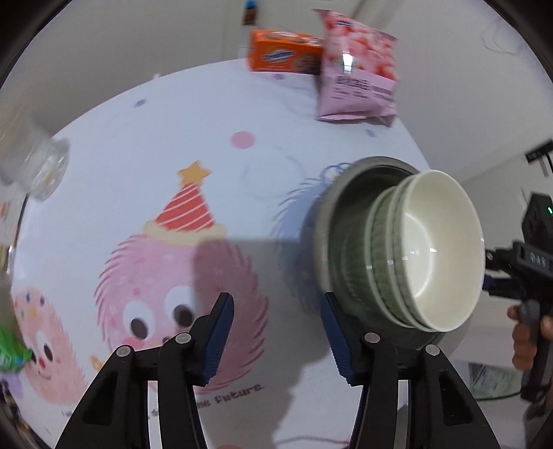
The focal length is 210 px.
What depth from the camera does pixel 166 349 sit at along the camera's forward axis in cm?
6.1

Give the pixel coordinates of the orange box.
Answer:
(283,55)

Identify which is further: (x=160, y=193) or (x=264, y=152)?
(x=264, y=152)

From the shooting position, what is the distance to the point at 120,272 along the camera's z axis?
152 millimetres

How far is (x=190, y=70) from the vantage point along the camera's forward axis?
210 mm

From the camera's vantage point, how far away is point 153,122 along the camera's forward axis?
0.185 meters

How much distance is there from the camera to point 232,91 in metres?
0.214

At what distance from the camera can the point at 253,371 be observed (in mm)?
162

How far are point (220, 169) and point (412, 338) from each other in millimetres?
243

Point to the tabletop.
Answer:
[166,145]

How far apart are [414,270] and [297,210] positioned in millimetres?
121

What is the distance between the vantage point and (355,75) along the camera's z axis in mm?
179

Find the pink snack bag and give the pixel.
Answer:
[356,73]

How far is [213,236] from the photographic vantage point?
0.582 feet

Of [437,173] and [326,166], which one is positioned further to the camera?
[326,166]

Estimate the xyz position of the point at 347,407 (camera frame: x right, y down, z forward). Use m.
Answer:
(0.076, 0.177, 0.170)

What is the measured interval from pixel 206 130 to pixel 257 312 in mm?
189

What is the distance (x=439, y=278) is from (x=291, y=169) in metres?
0.179

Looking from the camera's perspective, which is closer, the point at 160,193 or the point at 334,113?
the point at 160,193

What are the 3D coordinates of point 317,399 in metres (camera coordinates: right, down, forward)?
(0.039, 0.154, 0.167)
